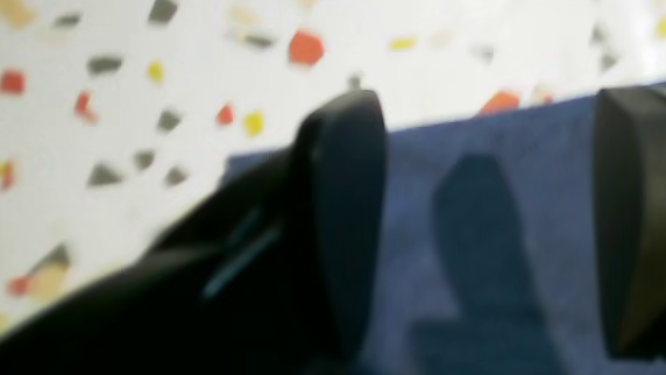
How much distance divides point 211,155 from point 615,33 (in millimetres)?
134

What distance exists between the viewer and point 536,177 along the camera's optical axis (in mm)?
184

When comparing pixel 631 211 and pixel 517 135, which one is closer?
pixel 631 211

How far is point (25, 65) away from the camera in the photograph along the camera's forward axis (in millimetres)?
226

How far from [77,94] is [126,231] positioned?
4.7cm

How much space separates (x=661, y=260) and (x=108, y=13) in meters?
0.198

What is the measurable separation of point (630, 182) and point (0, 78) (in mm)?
202

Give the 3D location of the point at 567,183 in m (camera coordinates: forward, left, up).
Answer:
(0.181, -0.070, 0.001)

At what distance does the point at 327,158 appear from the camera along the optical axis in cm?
9.6

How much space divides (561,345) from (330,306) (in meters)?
0.099

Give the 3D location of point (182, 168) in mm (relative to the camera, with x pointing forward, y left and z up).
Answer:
(207, 42, 6)

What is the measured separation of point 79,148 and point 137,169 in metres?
0.019

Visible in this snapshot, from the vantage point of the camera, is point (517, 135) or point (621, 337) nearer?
point (621, 337)

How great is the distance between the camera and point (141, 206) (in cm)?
20.6

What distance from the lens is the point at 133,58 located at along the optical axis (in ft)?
0.724

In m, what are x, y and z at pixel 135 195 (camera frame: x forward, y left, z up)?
(0.207, 0.055, -0.002)

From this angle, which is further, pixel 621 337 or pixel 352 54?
pixel 352 54

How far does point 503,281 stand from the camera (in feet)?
0.577

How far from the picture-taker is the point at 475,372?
170 mm

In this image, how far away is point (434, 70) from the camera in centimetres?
20.2

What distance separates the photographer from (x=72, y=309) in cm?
7.3
